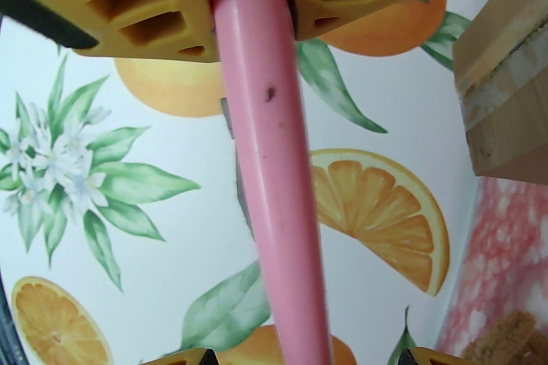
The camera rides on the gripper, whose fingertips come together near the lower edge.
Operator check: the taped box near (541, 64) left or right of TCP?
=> Right.
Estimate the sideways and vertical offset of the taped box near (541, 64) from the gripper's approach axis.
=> Right: 15.3 centimetres, then up: 9.0 centimetres.
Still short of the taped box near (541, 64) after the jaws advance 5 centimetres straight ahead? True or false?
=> True.
